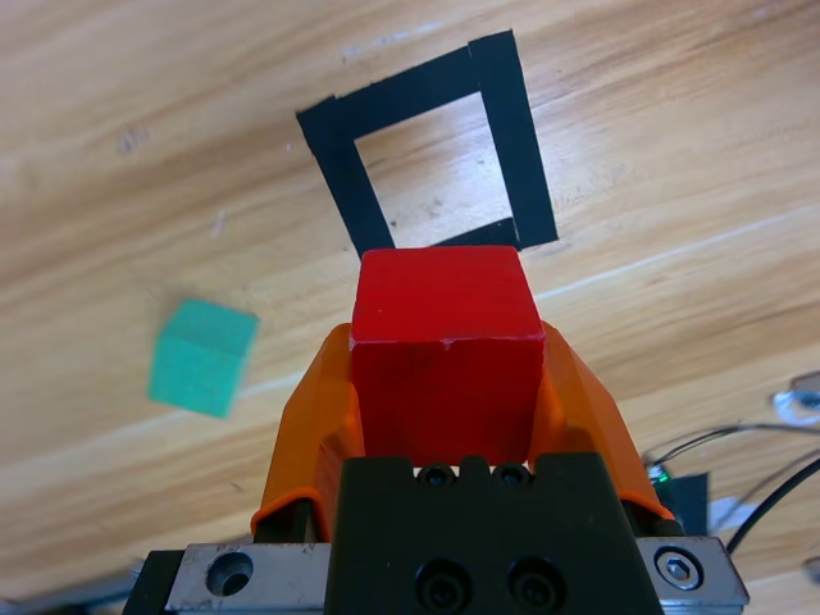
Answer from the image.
Prompt: What's the actual width across the teal-green cube located at (x=200, y=359) (centimetres)?
Response: 4.2

Prompt: Depth check: which is nearer the camera, the red cube located at (x=443, y=347) or the black tape rectangle?
Response: red cube

Prompt: In this picture, how far from the camera is the teal-green cube located at (x=200, y=359) (centimetres)?
Response: 24.1

